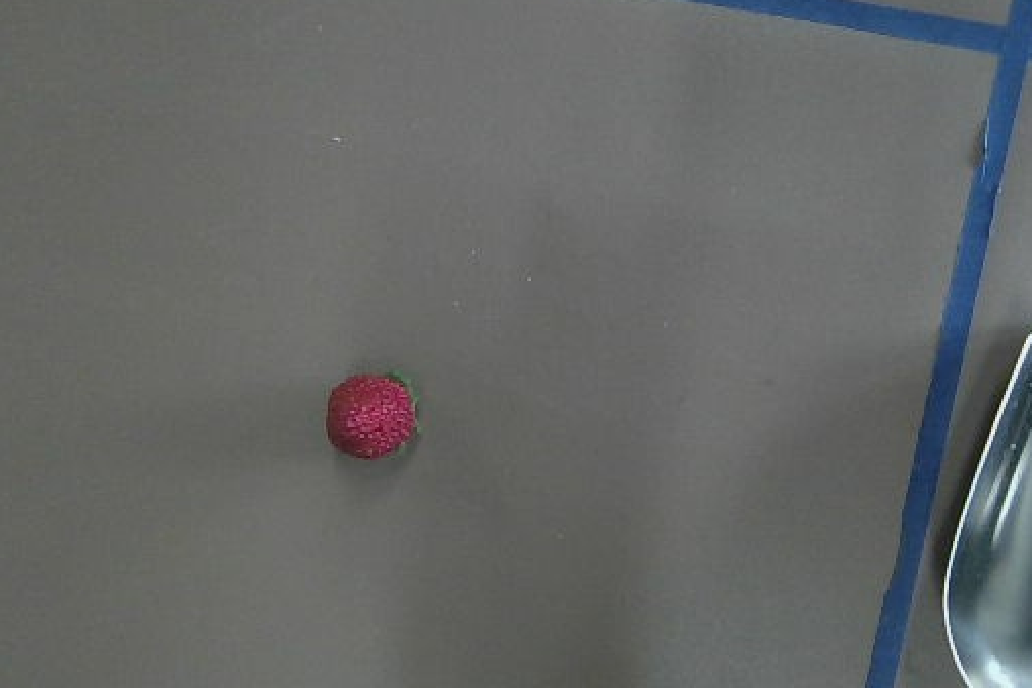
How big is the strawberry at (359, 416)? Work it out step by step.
Actual size ~ 3.1 cm
Endpoints: (326, 416), (416, 416)
Size in the image = 416 - 326 = 90 px
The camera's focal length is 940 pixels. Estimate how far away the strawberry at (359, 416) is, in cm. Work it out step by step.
Depth = focal length * actual size / size in the image = 940 * 3.1 / 90 = 32.4 cm
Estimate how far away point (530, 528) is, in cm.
35.4
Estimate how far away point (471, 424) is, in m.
0.356
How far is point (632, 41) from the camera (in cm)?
34.9
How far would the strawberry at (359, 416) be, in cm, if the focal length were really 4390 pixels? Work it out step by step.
Depth = focal length * actual size / size in the image = 4390 * 3.1 / 90 = 151.2 cm
